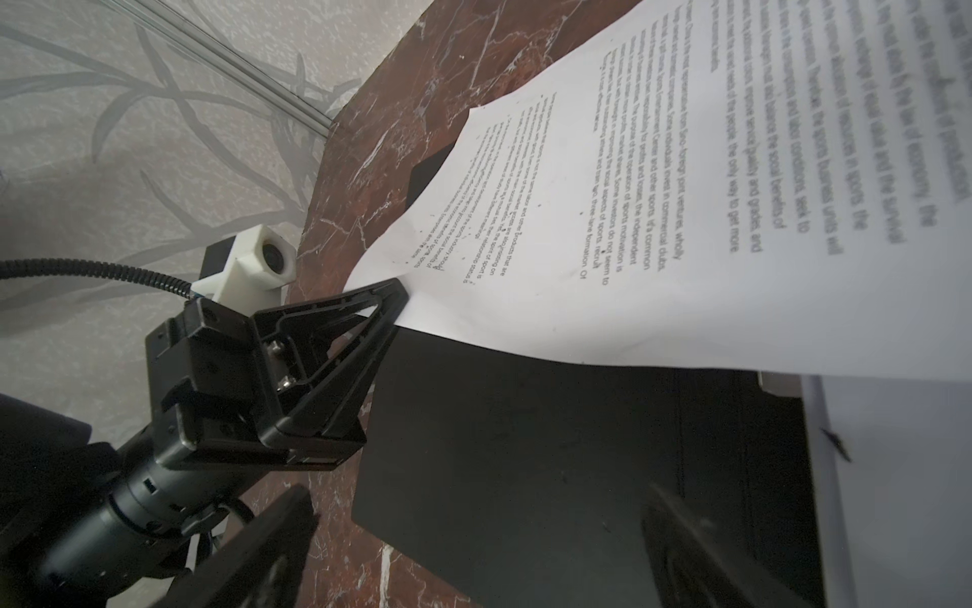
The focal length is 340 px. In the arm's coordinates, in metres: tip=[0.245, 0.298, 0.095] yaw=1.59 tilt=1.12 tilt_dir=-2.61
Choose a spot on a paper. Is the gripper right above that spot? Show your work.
Paper: at (706, 201)
Where the gripper would land: (606, 491)
Gap right in the picture ≈ 0.066 m
Gap up in the picture ≈ 0.104 m
Picture right, in the arm's axes = (cos(yaw), sin(yaw)) = (cos(1.59), sin(1.59)) = (-0.019, 1.000)
Picture up, in the arm's axes = (-sin(yaw), cos(yaw)) = (-1.000, -0.019)
Move = gap right × picture right + gap up × picture up = 0.066 × (-0.019, 1.000) + 0.104 × (-1.000, -0.019) = (-0.105, 0.064) m
New position = tip + move = (0.245, 0.298) + (-0.105, 0.064) = (0.140, 0.362) m
Distance to move = √((-0.105)² + 0.064²) = 0.123 m
Lined up (within 0.02 m)? 0.123 ≥ 0.02, so no
